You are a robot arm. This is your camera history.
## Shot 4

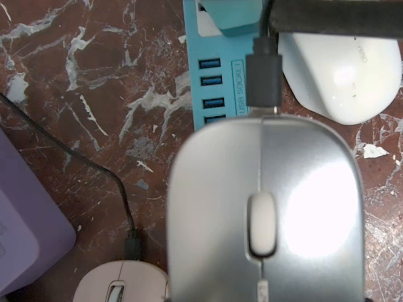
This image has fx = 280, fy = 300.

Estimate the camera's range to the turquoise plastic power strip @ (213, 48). 16.8 centimetres.
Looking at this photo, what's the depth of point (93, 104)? 21.8 centimetres.
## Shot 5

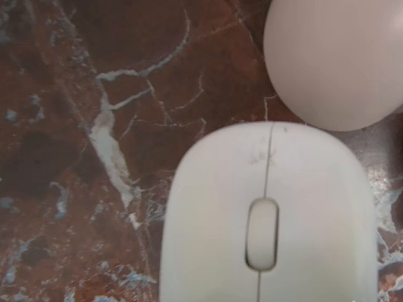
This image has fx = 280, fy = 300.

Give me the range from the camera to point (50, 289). 15.7 centimetres.
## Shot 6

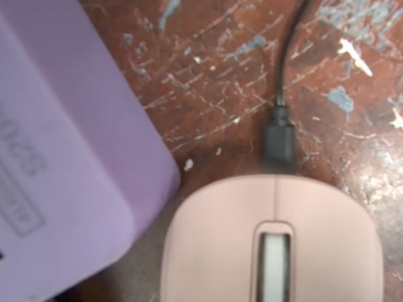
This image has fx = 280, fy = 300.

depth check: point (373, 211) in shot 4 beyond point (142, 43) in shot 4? No.
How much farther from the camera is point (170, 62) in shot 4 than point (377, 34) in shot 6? 13.7 centimetres.
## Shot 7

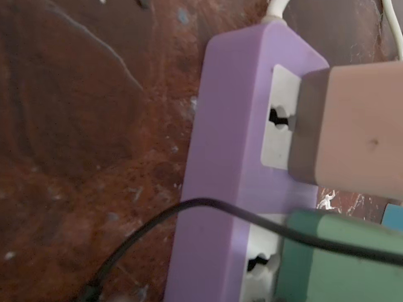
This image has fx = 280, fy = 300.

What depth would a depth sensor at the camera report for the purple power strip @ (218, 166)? 9.7 centimetres.
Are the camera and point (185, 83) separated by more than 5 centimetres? Yes.
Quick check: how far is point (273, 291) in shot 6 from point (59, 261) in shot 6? 4.7 centimetres.
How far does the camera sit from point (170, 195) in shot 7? 11.0 centimetres.
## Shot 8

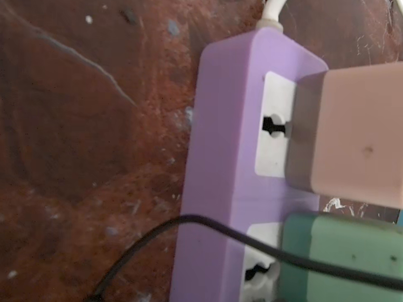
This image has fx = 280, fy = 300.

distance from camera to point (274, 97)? 9.4 centimetres.
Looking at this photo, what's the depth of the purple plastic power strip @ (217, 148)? 9.7 centimetres.
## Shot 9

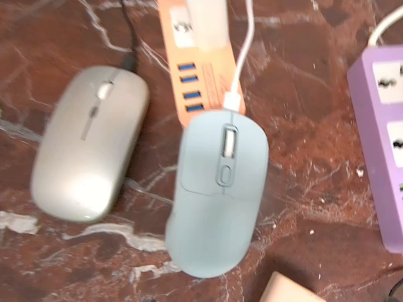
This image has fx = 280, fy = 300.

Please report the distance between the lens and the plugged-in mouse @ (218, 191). 17.4 centimetres.
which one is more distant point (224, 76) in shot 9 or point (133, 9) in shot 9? Point (133, 9) in shot 9.
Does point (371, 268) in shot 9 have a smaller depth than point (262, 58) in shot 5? No.
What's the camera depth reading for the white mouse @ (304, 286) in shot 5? 6.2 centimetres.
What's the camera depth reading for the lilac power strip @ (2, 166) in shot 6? 6.7 centimetres.
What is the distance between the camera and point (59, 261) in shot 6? 7.0 centimetres.
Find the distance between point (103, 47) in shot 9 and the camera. 26.4 centimetres.
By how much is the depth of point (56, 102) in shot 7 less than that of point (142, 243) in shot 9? 13.4 centimetres.
